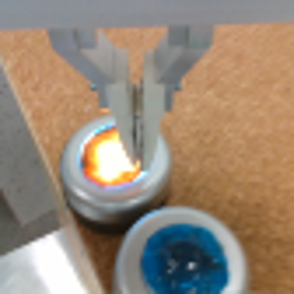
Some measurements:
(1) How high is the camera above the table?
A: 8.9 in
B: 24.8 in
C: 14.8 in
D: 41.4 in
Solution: A: 8.9 in
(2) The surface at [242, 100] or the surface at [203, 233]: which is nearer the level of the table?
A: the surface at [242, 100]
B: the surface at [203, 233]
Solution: A: the surface at [242, 100]
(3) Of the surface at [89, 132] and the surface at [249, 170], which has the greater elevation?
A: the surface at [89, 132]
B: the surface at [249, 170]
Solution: A: the surface at [89, 132]
